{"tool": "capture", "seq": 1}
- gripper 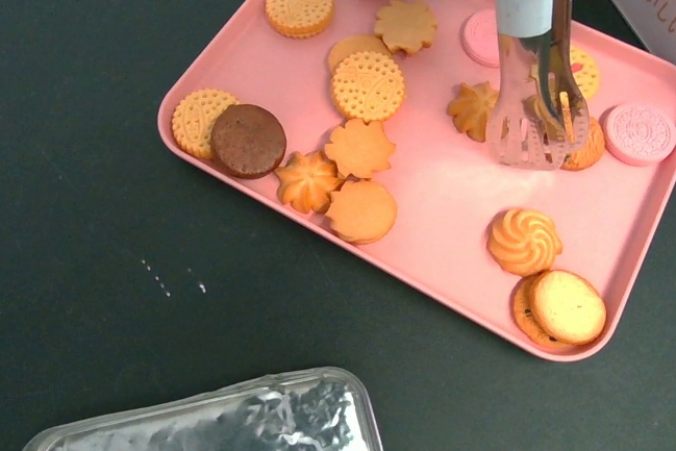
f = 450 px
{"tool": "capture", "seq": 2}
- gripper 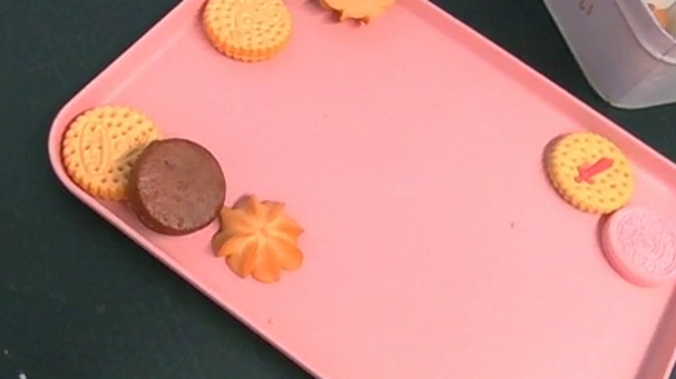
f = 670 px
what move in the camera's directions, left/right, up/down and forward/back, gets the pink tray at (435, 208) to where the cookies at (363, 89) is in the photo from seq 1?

left: 4.5 centimetres, up: 7.7 centimetres, forward: 1.0 centimetres

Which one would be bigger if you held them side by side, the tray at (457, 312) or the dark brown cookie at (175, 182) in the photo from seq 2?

the tray

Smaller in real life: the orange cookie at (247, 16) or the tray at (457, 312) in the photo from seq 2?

the orange cookie

